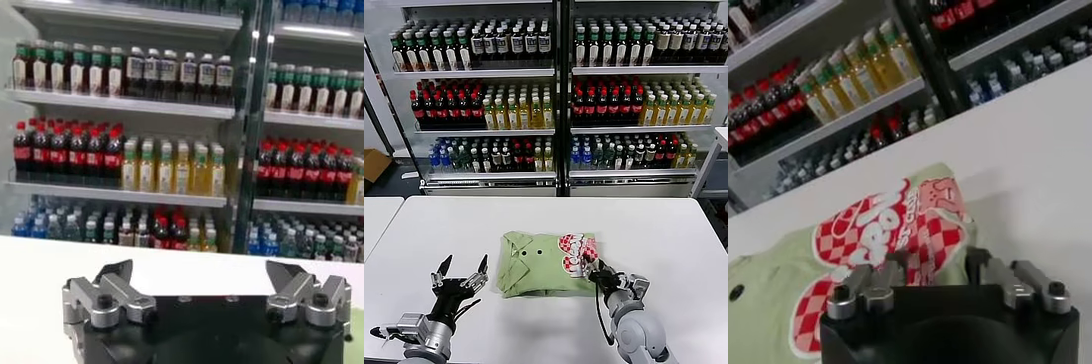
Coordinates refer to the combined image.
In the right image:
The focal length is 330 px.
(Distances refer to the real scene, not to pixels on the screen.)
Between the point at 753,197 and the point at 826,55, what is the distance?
70.1 centimetres

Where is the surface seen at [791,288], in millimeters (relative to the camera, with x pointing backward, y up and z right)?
(-246, -78, -87)

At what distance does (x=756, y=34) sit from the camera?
118.9 cm

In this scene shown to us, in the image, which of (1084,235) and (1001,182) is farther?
(1001,182)

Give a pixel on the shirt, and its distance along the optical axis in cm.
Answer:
(758, 296), 25.6 cm

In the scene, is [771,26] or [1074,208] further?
[771,26]

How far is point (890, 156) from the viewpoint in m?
0.47

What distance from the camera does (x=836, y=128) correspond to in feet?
4.16

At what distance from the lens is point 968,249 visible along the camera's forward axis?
0.778ft

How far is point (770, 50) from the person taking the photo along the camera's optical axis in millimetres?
1443

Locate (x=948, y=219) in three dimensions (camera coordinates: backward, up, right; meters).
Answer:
(-0.233, -0.027, 0.028)

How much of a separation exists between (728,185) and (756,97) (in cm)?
40.7

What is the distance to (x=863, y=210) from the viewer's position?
28.5 cm

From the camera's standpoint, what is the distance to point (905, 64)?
3.769ft

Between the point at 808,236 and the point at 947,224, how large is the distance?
5.12 inches

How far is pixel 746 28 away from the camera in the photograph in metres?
1.18

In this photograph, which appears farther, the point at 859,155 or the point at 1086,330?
the point at 859,155

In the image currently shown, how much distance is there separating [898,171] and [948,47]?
2.749 ft
